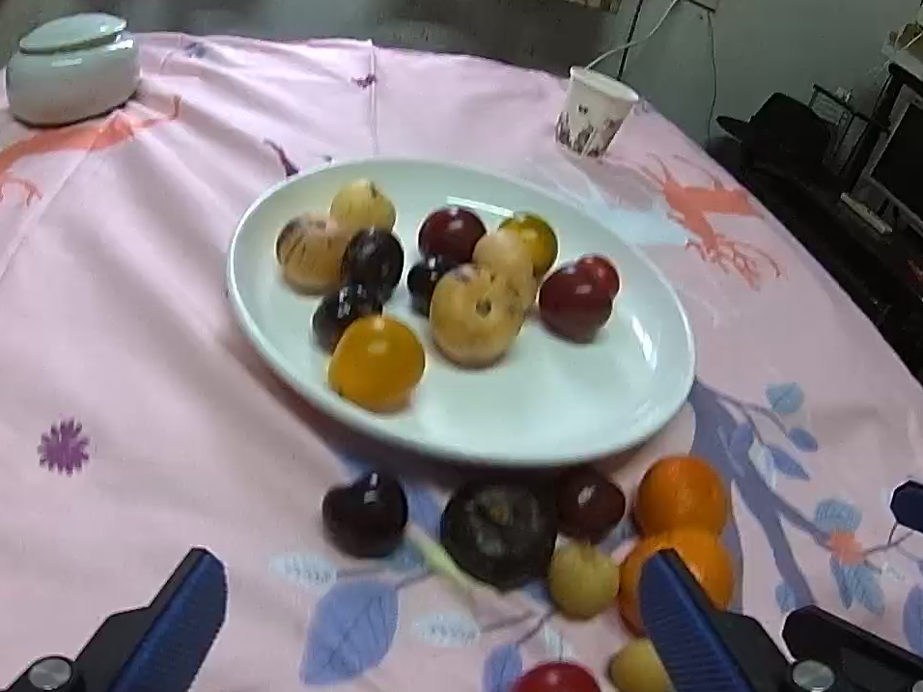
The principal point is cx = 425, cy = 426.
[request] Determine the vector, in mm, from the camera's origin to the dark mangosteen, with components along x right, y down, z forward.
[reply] (25, 51, 216)
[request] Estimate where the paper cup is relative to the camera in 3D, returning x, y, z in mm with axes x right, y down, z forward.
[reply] (157, -265, 502)
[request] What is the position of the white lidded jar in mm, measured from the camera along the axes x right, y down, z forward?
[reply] (-312, -284, 396)
